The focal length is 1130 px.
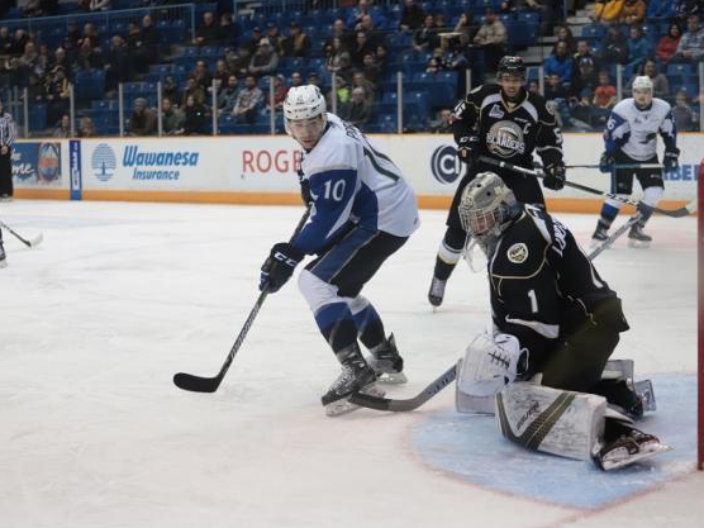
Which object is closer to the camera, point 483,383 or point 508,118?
point 483,383

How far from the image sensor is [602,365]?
10.5ft

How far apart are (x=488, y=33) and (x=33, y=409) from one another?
9.42 m

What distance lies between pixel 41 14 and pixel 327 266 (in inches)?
634

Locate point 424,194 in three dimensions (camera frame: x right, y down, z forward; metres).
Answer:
(0.78, -0.75, 12.12)

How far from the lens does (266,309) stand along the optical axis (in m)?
5.87

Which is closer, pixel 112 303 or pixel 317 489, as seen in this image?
pixel 317 489

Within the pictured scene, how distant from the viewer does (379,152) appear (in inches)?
155

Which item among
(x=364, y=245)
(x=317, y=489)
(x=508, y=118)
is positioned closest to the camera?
(x=317, y=489)

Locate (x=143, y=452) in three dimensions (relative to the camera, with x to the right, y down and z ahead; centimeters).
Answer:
(-60, 54, 325)

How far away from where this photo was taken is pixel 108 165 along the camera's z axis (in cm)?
1482

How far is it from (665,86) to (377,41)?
12.8 feet

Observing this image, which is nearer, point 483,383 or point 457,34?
point 483,383

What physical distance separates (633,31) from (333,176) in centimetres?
818

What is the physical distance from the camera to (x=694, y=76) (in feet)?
33.5

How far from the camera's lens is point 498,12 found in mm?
13319

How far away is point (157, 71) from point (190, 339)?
37.6ft

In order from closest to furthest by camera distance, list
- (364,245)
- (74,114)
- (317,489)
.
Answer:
(317,489) → (364,245) → (74,114)

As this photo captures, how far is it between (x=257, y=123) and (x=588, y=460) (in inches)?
419

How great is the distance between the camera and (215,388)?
12.8 ft

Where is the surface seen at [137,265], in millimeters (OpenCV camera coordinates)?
(-1499, 9, 7876)

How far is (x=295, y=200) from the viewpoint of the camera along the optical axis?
1296 cm

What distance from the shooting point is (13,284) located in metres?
7.09
